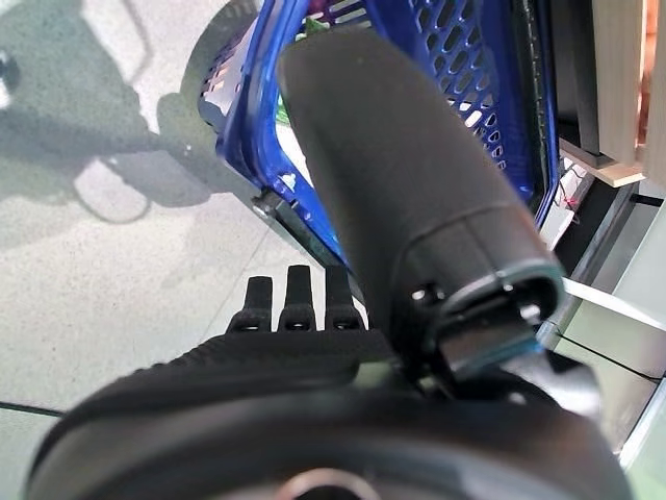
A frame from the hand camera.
<question>The spot at (118,200) — depth? Measure in cm.</question>
<answer>41.1</answer>
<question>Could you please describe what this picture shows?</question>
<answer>A black robot hand or gripper is seen close up from its wrist, reaching over a speckled pale floor beside a blue plastic basket with holes in its sides, with some wooden pieces at the upper right.</answer>
<question>Camera-to-basket wall @ (467,64) range? Measure in cm.</question>
<answer>35.3</answer>
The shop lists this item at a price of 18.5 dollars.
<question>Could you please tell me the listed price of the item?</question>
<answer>18.5 dollars</answer>
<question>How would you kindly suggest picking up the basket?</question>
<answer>Grip it by its rim or handle.</answer>
<question>Could you estimate how far the spot at (197,133) is from the camera? Measure in cm.</question>
<answer>43.4</answer>
<question>Check whether the distance from the camera to the spot at (81,151) is below 16 centimeters. (yes/no)</question>
<answer>no</answer>
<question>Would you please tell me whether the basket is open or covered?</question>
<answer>The basket is open at the top.</answer>
